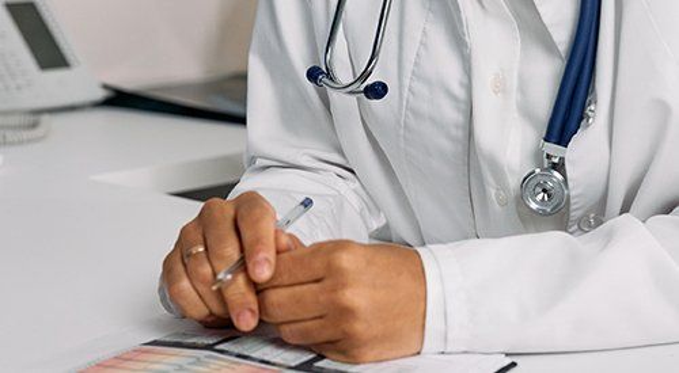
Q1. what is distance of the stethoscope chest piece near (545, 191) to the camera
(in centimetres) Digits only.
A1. 166.6

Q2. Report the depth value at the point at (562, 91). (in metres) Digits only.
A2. 1.656

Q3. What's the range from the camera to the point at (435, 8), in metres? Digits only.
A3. 1.753

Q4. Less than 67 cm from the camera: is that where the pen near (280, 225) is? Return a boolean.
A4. False

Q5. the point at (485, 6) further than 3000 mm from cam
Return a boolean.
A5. False

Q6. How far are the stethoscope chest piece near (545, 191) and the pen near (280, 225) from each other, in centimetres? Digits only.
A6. 24.8

